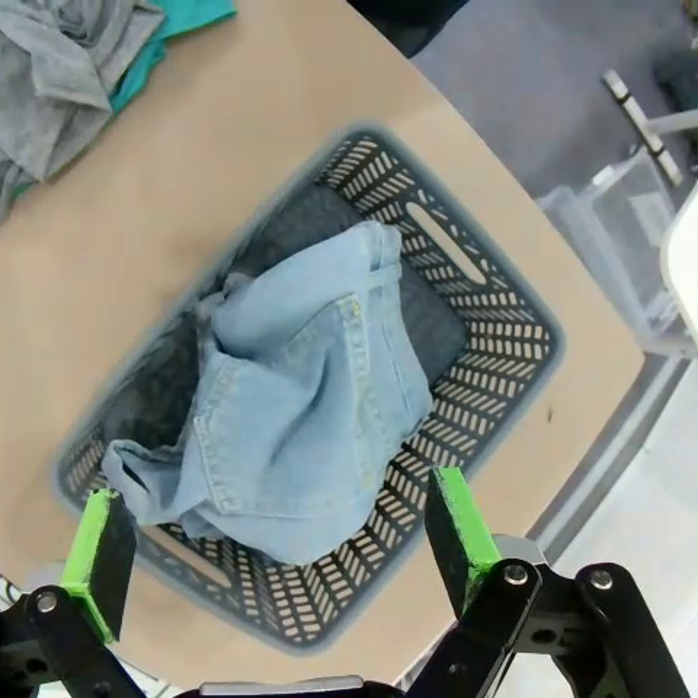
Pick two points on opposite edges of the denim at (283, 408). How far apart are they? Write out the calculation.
Physical size ≈ 26.2 cm
Endpoints: (203, 535), (397, 231)
Size in pixels = √((397 - 203)² + (535 - 231)²) = 361 px
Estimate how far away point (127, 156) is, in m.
0.363
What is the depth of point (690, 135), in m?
1.667
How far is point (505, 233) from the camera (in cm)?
48.0
